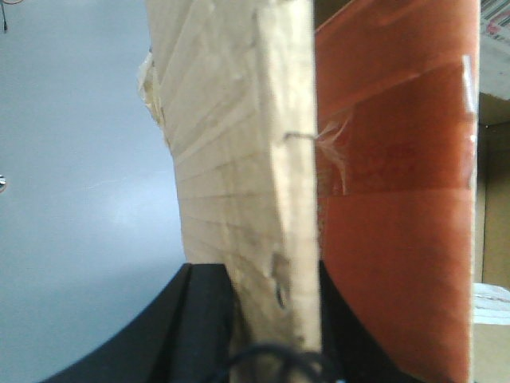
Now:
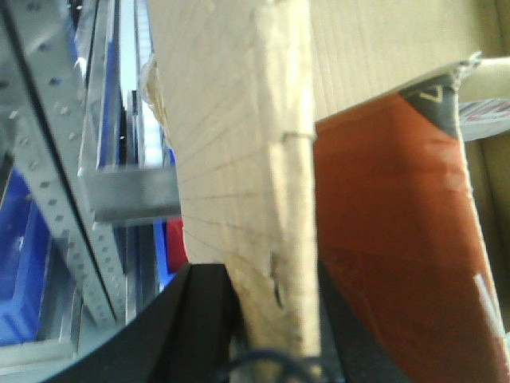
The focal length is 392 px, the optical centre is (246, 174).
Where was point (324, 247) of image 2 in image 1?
[327, 249]
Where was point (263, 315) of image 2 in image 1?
moved
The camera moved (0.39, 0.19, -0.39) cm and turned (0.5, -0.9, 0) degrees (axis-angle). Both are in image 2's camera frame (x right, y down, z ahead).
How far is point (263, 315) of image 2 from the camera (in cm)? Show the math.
Match in image 1: it moved, so can't triangulate
Estimated depth ≈ 8.1 cm
